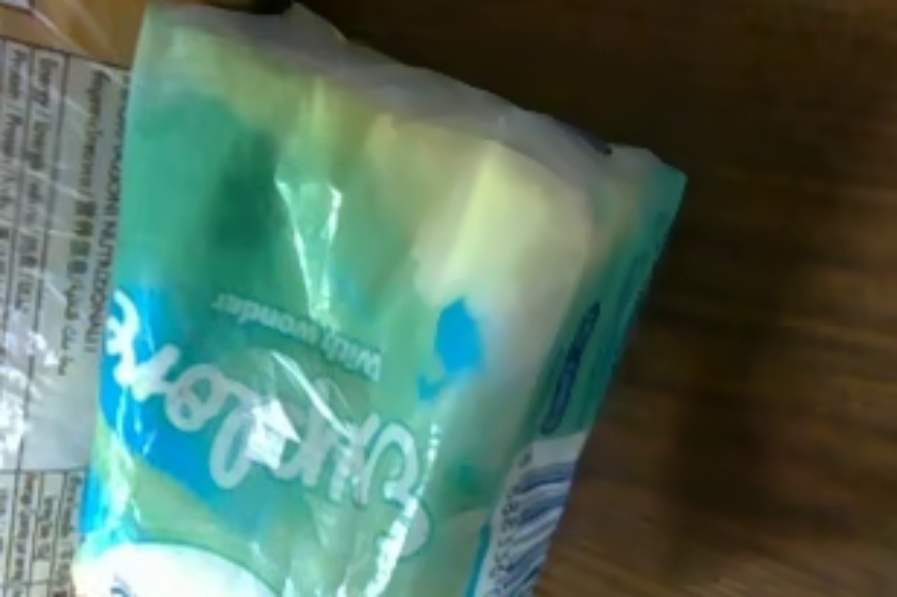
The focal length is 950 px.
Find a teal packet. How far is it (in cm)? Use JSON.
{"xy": [394, 240], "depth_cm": 8.5}
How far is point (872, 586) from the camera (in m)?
0.10
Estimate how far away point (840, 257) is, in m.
0.10
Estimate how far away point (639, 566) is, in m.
0.11
